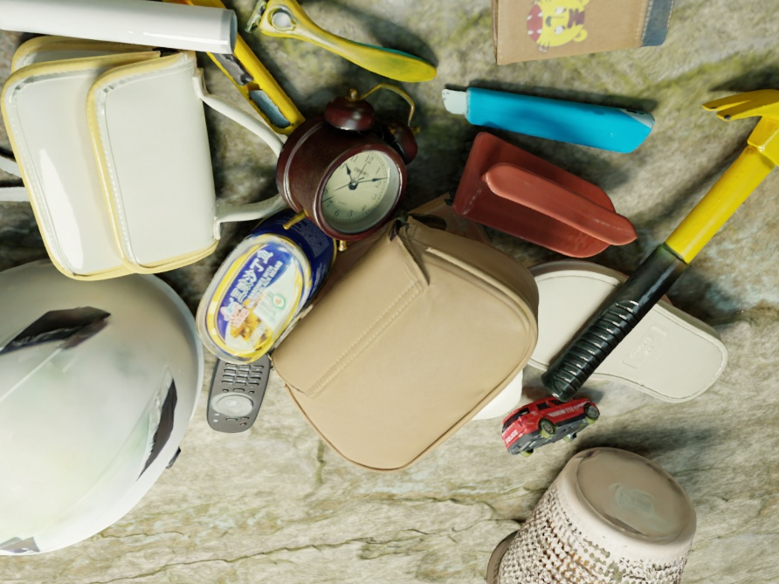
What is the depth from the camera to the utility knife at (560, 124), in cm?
58.7
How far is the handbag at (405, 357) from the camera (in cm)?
61.3
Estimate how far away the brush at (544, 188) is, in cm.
60.4
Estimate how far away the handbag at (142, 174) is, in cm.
54.4
